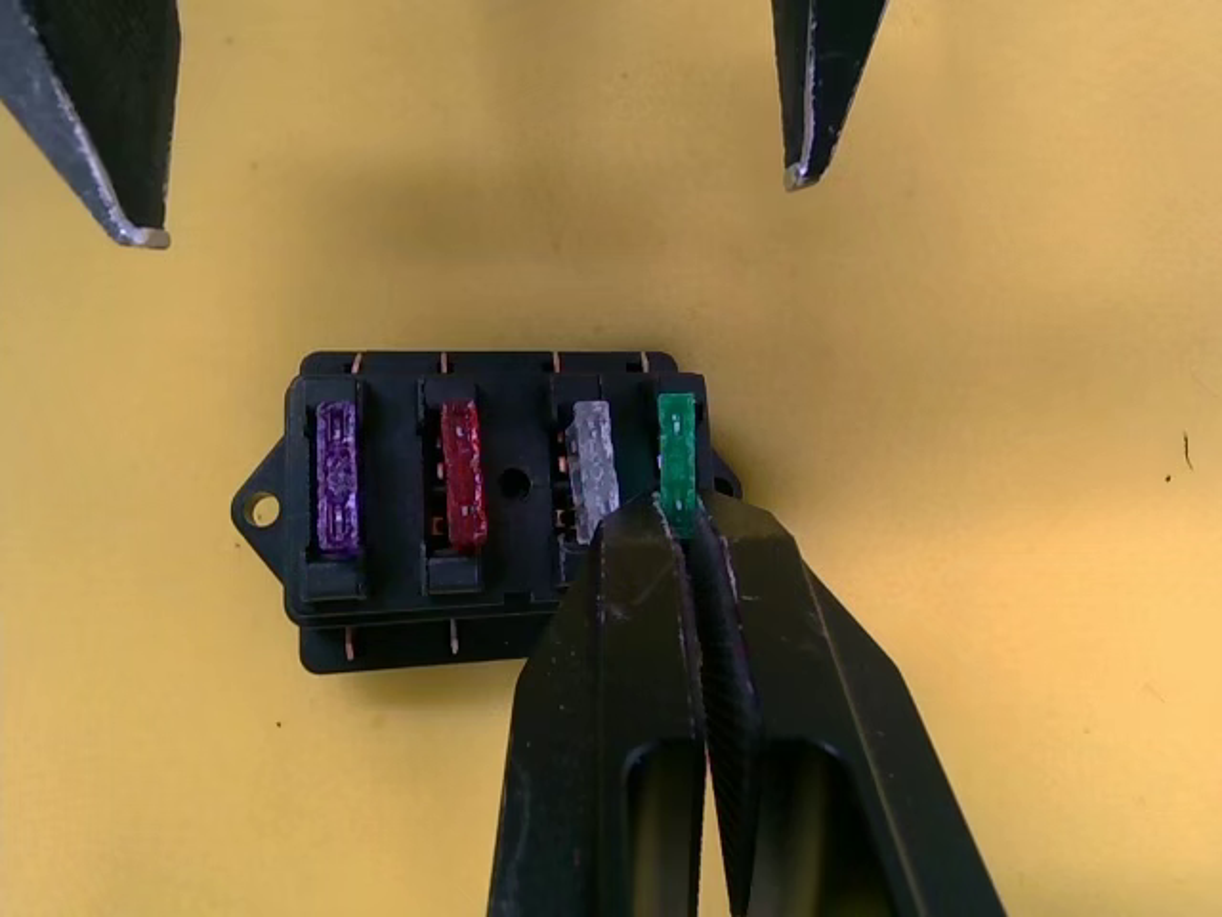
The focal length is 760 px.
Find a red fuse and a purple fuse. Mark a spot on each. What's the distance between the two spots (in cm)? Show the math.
Red fuse: at (464, 447), depth ~ 11.3 cm
Purple fuse: at (338, 451), depth ~ 10.9 cm
Difference across the image ~ 1.8 cm
Depth difference = 11.3 - 10.9 = 0.4 cm
Distance = sqrt(difference across the image**2 + depth difference**2) = sqrt(1.8**2 + 0.4**2) = 1.8 cm
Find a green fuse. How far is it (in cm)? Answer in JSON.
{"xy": [674, 444], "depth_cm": 9.9}
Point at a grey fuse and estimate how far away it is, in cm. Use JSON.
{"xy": [592, 455], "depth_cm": 11.5}
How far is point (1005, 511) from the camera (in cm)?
13.8
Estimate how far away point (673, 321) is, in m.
0.139
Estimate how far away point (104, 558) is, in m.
0.126
